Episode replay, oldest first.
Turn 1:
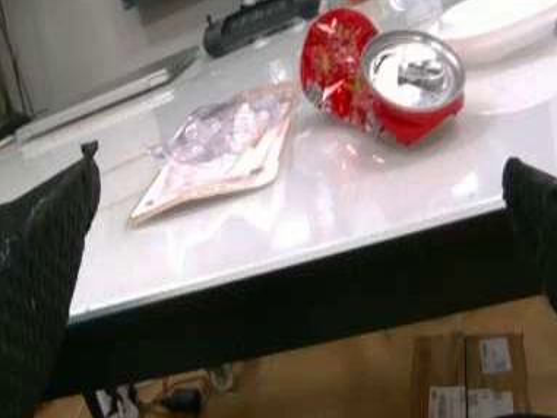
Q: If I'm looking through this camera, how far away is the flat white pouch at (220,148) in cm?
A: 35.3 centimetres.
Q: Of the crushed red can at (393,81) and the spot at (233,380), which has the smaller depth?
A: The crushed red can at (393,81).
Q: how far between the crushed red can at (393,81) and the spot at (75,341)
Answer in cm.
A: 19.7 centimetres.
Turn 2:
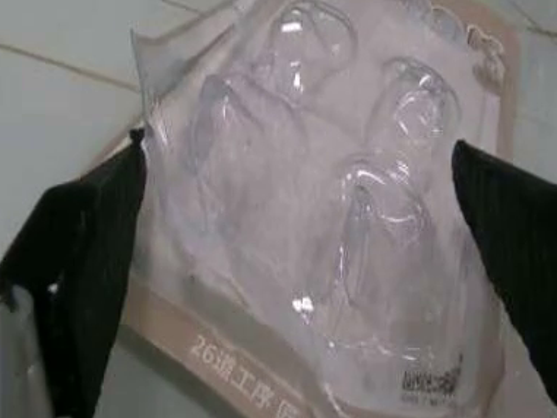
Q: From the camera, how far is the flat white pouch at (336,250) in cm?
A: 12.8 centimetres.
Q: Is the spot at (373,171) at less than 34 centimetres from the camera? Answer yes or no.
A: Yes.
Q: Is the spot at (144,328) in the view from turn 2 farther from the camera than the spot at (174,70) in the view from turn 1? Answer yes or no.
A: No.
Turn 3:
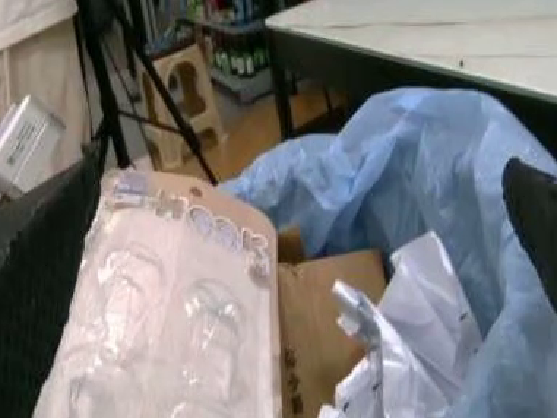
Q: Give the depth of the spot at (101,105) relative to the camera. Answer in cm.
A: 119.7 centimetres.
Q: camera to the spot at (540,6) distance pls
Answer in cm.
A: 40.5 centimetres.
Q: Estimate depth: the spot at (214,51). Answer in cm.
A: 316.9 centimetres.
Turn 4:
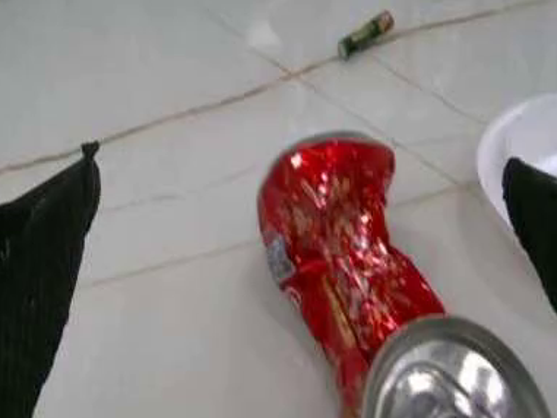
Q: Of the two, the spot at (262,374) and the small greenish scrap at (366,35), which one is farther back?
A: The small greenish scrap at (366,35).
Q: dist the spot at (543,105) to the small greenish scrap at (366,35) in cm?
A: 11.4 centimetres.
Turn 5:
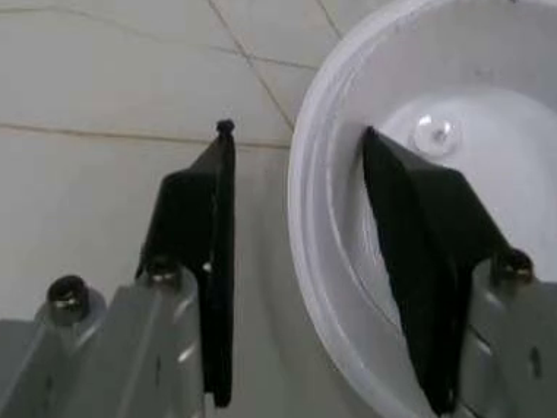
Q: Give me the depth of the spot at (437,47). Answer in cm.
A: 15.9 centimetres.
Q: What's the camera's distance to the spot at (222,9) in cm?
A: 17.0 centimetres.
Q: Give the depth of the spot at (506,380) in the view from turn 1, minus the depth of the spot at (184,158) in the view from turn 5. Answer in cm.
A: 76.6 centimetres.
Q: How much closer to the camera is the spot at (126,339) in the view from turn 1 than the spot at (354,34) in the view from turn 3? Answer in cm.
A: 23.2 centimetres.
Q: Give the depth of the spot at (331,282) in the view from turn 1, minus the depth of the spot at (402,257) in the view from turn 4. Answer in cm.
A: 3.7 centimetres.
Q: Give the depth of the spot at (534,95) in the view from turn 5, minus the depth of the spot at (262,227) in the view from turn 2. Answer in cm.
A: 3.9 centimetres.
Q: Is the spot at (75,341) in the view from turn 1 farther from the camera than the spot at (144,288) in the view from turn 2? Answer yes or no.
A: Yes.
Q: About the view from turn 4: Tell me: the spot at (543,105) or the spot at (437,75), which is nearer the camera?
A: The spot at (543,105).
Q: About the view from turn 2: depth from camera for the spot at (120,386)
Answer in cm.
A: 10.0 centimetres.
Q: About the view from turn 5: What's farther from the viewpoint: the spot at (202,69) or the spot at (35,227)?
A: The spot at (202,69).
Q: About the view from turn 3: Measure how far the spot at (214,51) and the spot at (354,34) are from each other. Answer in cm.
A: 282.4 centimetres.
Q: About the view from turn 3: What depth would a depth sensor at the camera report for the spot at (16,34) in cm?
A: 93.1 centimetres.
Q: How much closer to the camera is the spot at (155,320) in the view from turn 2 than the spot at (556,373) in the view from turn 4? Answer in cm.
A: 6.4 centimetres.
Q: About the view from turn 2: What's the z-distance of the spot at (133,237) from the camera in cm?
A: 11.6 centimetres.
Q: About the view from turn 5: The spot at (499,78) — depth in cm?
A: 16.6 centimetres.
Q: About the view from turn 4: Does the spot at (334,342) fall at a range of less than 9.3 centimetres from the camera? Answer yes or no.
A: No.
